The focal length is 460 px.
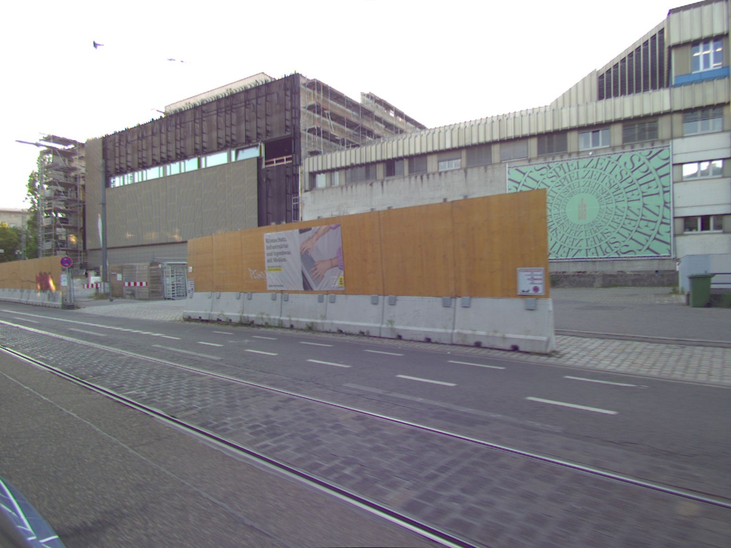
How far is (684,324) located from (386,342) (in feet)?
23.7

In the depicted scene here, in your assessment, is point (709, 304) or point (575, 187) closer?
point (709, 304)

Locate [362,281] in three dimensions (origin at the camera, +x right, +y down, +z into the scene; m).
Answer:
(-0.08, 0.17, 11.46)

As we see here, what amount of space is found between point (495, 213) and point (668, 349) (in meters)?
4.09

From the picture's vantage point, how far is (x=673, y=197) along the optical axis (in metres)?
25.9

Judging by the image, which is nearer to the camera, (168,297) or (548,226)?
(548,226)

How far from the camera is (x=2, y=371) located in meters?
7.75

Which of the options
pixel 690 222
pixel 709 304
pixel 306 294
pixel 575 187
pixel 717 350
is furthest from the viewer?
pixel 575 187

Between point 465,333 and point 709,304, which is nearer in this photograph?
point 465,333

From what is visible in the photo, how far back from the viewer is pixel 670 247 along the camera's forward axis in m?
25.9

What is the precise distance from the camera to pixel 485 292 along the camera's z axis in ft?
30.3

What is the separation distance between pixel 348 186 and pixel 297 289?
26.6 meters

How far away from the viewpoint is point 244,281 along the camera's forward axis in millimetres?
14923

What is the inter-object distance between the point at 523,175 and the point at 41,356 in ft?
93.3

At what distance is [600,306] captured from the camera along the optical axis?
15639mm

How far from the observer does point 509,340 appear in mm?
8718

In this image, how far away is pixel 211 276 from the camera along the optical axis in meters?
16.5

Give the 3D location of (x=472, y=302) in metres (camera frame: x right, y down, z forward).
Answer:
(2.21, 0.56, 9.42)

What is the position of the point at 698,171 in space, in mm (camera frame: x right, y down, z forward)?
(18875, -5674, 25492)

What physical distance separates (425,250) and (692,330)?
6.24 m

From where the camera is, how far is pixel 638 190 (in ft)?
87.9

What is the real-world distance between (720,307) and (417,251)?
35.6 ft

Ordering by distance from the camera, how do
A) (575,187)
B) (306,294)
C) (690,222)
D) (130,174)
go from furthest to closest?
(130,174) → (575,187) → (690,222) → (306,294)
